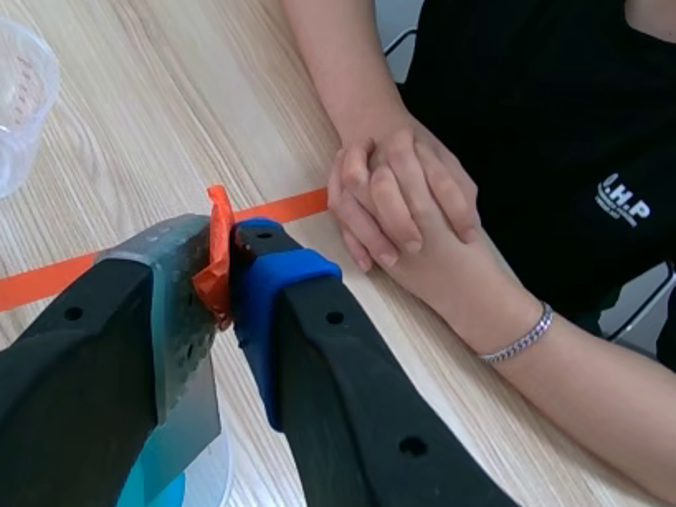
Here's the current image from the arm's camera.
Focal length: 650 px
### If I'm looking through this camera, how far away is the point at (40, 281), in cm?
It's 38.1 cm away.

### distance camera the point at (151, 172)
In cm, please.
45.9 cm or so.

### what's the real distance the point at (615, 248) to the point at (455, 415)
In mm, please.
Straight line: 231 mm.

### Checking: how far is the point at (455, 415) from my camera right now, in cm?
I'd say 48.2 cm.

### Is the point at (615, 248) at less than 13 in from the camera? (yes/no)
no

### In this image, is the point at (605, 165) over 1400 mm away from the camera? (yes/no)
no

